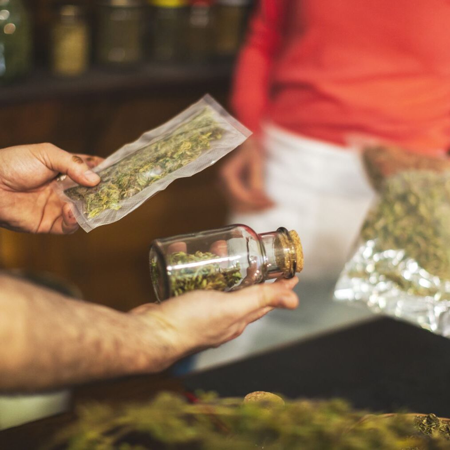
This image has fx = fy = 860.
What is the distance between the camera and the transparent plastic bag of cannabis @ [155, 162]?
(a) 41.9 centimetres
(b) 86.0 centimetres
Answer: b
